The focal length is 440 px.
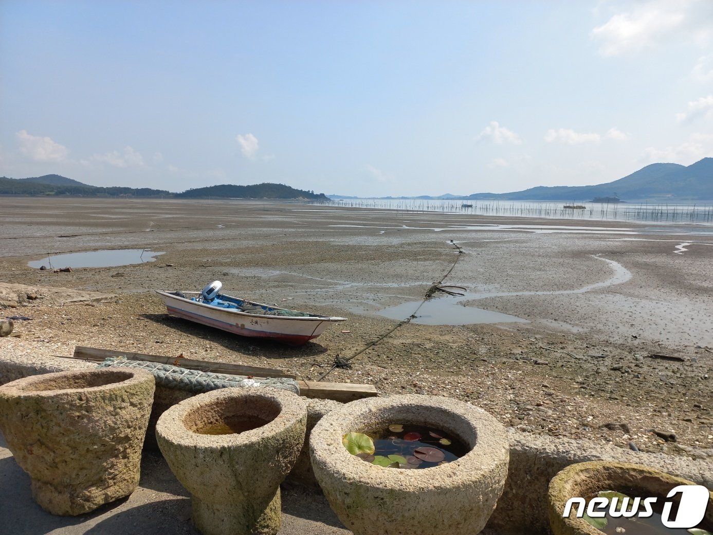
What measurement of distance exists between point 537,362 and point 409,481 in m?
7.73

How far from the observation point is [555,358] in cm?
943

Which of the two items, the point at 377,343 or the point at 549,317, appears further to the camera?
the point at 549,317

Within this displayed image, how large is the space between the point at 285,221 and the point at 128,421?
4857 cm

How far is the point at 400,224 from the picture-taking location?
51.3m

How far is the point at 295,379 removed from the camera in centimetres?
501

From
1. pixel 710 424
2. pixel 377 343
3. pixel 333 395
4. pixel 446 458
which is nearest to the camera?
pixel 446 458

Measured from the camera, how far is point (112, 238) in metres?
31.0

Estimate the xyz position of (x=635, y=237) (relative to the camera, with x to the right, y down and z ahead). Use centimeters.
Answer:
(2266, -240, 3572)

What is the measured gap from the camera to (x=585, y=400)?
23.5 ft

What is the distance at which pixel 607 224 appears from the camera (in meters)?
53.8

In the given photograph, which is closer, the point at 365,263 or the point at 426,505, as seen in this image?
the point at 426,505

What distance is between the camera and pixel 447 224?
51500 millimetres

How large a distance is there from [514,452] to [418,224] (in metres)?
48.8

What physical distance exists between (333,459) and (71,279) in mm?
17686

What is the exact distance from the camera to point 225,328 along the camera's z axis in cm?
1016

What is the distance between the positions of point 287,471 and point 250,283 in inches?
572

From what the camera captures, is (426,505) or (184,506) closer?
(426,505)

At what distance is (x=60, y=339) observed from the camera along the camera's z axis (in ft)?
27.1

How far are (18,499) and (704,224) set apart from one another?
231ft

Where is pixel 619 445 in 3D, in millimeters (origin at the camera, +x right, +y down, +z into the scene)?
(3240, 2191, 5418)

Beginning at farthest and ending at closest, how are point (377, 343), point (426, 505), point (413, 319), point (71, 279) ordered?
1. point (71, 279)
2. point (413, 319)
3. point (377, 343)
4. point (426, 505)

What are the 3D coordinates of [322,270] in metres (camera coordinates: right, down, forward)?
(-1.55, 0.15, 20.12)
